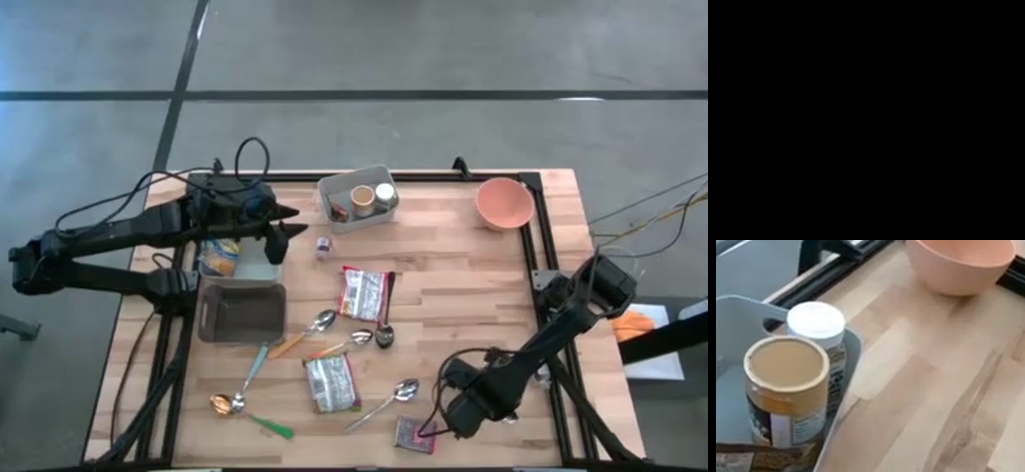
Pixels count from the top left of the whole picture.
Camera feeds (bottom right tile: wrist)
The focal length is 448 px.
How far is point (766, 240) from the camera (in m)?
2.152
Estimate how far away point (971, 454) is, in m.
0.444
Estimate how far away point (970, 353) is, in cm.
54.6
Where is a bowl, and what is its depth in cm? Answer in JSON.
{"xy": [959, 246], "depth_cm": 64.1}
